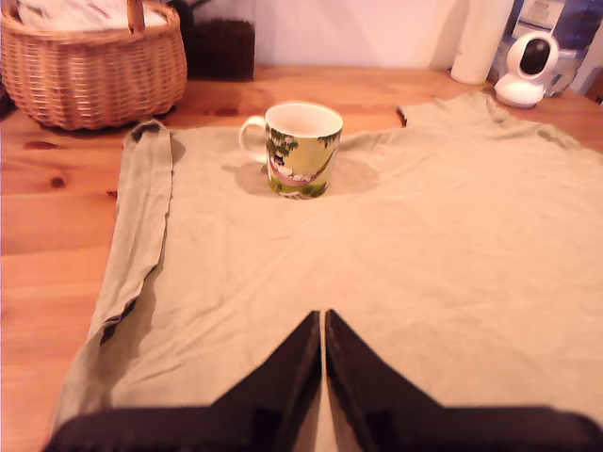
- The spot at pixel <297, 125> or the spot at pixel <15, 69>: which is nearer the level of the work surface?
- The spot at pixel <297, 125> is lower.
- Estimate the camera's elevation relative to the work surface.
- The camera is at 26.7 cm.
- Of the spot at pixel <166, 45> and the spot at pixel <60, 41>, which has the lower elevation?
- It's the spot at pixel <166, 45>.
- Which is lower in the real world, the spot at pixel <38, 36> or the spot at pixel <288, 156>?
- The spot at pixel <288, 156> is lower.
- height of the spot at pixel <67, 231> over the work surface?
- Its height is 0.0 cm.
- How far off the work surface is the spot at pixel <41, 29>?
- Its height is 12.6 cm.
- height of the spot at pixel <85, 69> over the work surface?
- Its height is 8.6 cm.
